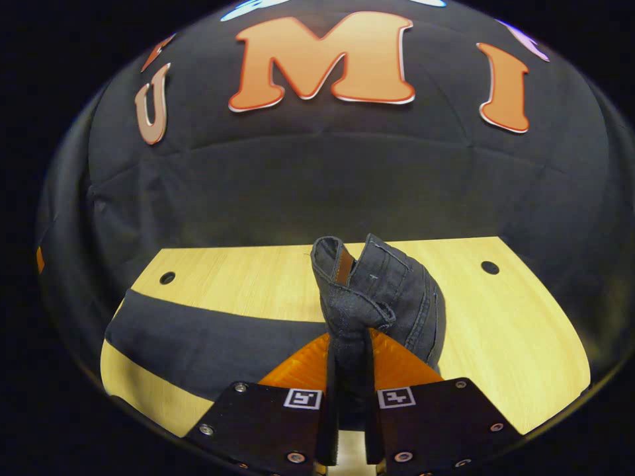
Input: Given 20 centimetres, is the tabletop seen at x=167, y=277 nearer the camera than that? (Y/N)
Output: N.
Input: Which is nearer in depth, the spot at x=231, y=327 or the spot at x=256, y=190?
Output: The spot at x=231, y=327.
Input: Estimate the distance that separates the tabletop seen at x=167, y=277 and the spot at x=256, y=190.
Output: Roughly 40.1 centimetres.
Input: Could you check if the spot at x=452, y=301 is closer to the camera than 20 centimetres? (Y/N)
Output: N.
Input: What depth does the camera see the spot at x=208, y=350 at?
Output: Roughly 28.3 centimetres.
